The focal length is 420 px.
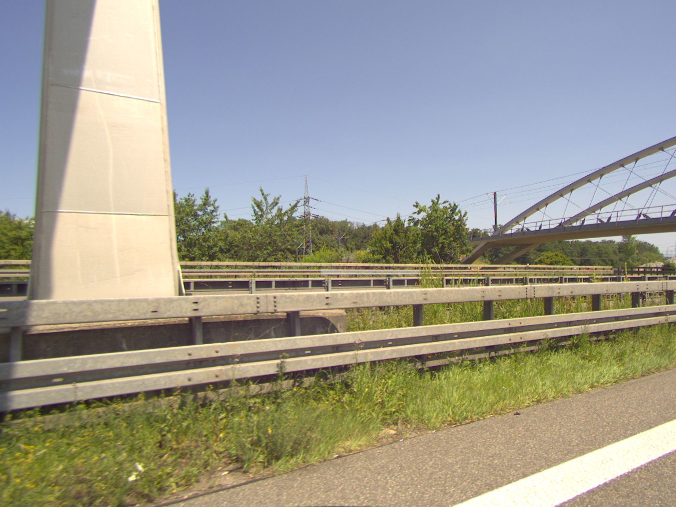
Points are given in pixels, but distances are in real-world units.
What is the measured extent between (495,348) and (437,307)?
1.52 m

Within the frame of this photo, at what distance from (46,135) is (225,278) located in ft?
10.3

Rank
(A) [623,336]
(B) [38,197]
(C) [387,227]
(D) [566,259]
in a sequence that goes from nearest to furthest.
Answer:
(B) [38,197] → (A) [623,336] → (C) [387,227] → (D) [566,259]

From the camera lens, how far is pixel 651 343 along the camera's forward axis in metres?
6.54

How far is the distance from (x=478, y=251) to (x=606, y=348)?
66.2 metres

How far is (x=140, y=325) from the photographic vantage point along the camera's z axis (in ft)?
12.0

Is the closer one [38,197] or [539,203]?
[38,197]

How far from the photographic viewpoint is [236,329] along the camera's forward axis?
161 inches

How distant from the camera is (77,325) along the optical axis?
342cm

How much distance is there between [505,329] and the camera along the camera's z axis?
5476 millimetres

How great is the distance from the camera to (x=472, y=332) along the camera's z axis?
5.20 m

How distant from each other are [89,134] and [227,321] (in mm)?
2148

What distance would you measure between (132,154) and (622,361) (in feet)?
21.2

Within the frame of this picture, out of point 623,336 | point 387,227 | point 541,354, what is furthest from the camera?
point 387,227

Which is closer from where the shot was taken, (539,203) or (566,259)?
(566,259)

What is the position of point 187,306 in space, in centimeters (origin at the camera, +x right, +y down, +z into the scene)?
(-130, 44, 361)

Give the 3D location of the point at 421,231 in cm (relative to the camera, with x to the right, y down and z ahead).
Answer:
(695, -174, 3448)

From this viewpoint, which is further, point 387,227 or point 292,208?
point 387,227

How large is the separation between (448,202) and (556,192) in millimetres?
26014

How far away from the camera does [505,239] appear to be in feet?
235

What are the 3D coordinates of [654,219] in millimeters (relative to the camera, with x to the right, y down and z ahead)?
(30938, -3158, 40683)

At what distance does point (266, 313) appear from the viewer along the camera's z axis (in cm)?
430

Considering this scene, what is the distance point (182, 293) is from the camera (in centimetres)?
381
